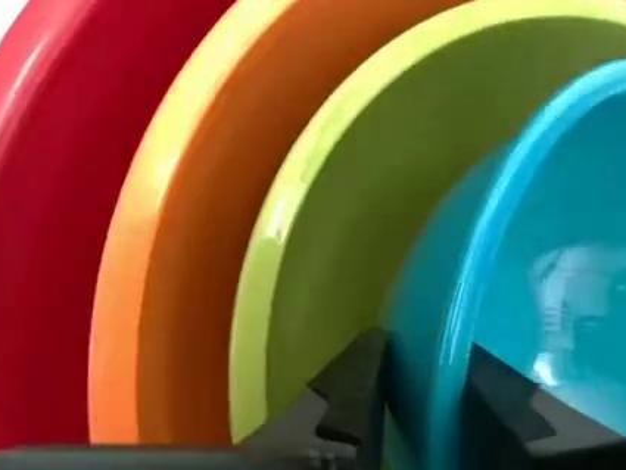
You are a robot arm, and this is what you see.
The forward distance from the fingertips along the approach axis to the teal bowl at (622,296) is 2.7 cm.
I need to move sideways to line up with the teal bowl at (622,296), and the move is 6.5 cm right.
